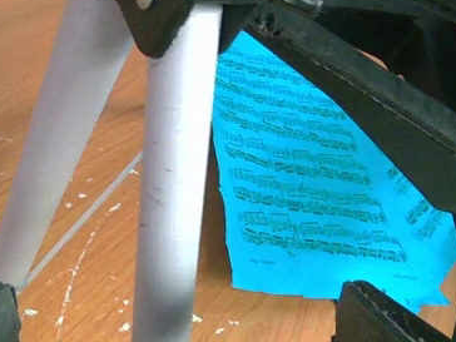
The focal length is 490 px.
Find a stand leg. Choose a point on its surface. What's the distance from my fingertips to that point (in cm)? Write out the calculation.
Where the fingertips would meet: at (175, 312), depth ~ 9.5 cm
Stand leg: at (179, 78), depth ~ 9.0 cm
Ahead = object depth - fingertip depth = 9.0 - 9.5 = -0.5 cm
Right of the fingertips ~ 0.1 cm
Down from the fingertips ~ -4.5 cm
Straight-line distance = sqrt(ahead**2 + right**2 + down**2) = sqrt((-0.5)**2 + 0.1**2 + (-4.5)**2) = 4.5 cm
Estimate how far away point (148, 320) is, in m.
0.105
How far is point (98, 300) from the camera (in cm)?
29.7
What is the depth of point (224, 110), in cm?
43.8
